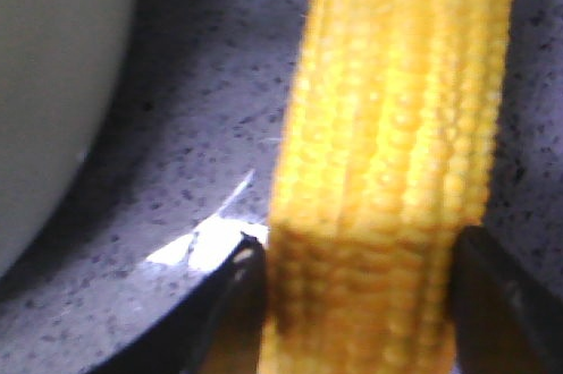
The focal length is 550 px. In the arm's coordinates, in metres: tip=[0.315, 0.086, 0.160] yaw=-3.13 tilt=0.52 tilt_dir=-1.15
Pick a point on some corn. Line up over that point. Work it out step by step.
Corn: pixel (383, 169)
Where the gripper would land: (359, 273)
Error right in the image ≈ 0.006 m
Error up in the image ≈ 0.021 m
Image right, in the arm's axes = (cos(yaw), sin(yaw)) = (cos(-3.13), sin(-3.13)) = (-1.000, -0.012)
Image up, in the arm's axes = (-sin(yaw), cos(yaw)) = (0.012, -1.000)
Move = error right · image right + error up · image up = 0.006 · (-1.000, -0.012) + 0.021 · (0.012, -1.000) = (-0.006, -0.021) m
Goal = tip + move = (0.315, 0.086) + (-0.006, -0.021) = (0.309, 0.065) m
Length of the move = √((-0.006)² + (-0.021)²) = 0.022 m
Lined up to begin with (within 0.02 m)? 0.022 ≥ 0.02, so no
